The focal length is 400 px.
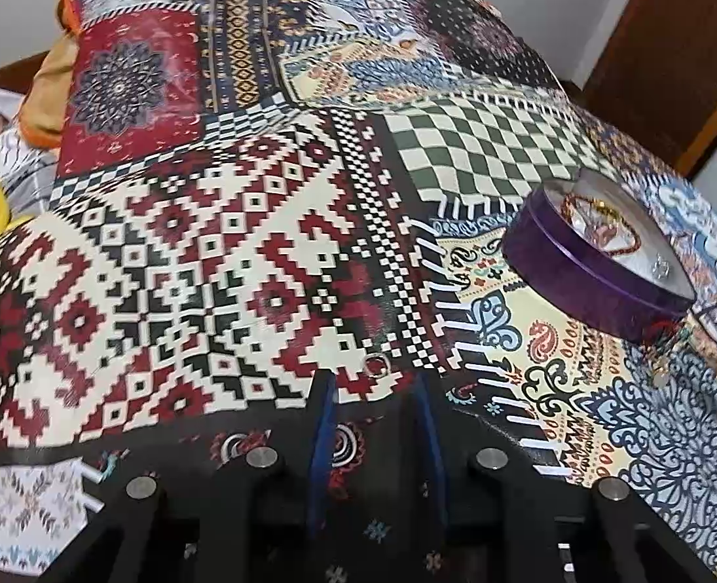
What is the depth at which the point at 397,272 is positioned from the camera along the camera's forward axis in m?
0.166

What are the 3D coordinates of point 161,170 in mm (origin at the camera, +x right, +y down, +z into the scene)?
(-90, -54, 161)

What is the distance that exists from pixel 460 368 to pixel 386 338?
0.031 meters

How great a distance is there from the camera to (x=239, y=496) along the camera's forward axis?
0.223 feet

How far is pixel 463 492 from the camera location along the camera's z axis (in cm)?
7.3

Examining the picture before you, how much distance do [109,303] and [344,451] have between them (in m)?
0.098

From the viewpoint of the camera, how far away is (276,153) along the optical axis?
0.178 m

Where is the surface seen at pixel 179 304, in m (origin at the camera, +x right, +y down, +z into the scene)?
(-0.065, 0.005, 0.136)

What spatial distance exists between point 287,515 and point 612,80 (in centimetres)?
228.7

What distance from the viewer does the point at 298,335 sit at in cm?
14.3

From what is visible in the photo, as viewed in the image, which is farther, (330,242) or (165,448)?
(330,242)

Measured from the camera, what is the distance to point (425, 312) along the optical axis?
16.2 cm

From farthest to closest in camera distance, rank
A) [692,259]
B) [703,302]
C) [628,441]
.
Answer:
[692,259], [703,302], [628,441]

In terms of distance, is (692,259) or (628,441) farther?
(692,259)

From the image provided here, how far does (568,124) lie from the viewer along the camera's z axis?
28.5 cm

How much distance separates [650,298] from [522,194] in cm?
10.4

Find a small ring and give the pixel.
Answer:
[376, 365]

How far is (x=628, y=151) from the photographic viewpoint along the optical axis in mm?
319
